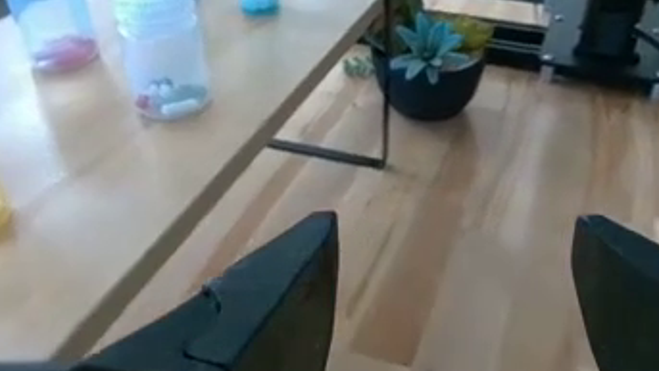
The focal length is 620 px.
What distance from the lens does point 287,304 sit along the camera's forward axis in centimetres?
7.4

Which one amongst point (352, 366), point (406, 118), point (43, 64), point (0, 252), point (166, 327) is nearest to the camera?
point (166, 327)

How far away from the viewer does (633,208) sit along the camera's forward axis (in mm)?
444

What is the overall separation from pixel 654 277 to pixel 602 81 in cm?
56.9

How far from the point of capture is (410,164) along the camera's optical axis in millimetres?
504

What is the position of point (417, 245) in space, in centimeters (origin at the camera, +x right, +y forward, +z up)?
(6.2, 42.9, -4.1)

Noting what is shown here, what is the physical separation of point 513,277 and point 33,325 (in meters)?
0.287

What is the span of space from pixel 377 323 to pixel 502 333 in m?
0.074

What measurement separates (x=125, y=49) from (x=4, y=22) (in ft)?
0.476

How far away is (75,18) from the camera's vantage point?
12.79 inches

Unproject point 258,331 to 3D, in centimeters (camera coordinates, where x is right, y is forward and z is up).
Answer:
(-0.7, 6.7, -1.5)

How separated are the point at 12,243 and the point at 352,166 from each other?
0.306 m

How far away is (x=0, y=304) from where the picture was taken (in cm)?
20.7

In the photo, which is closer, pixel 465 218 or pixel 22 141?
pixel 22 141

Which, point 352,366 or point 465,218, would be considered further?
point 465,218

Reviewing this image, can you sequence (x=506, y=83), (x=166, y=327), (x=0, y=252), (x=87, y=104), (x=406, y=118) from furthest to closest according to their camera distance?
1. (x=506, y=83)
2. (x=406, y=118)
3. (x=87, y=104)
4. (x=0, y=252)
5. (x=166, y=327)

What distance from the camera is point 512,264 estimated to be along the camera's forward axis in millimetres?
408

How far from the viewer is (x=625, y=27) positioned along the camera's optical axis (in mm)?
564

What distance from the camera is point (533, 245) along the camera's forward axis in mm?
421

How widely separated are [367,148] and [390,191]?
0.199 feet

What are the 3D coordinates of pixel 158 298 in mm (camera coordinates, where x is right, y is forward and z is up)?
(-103, 405, -69)

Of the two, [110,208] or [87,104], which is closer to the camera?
[110,208]

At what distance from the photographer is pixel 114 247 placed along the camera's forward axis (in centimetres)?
22.6
